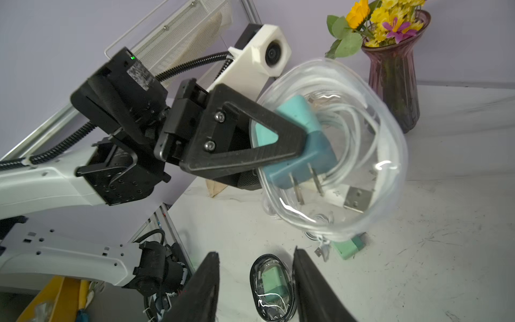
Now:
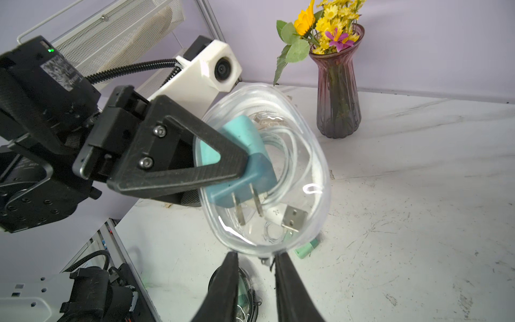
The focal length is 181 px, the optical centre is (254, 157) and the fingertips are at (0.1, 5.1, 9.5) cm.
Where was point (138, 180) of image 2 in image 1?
[204, 161]
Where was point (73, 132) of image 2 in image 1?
[150, 126]
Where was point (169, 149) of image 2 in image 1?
[227, 134]
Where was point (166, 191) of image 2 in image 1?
[228, 171]
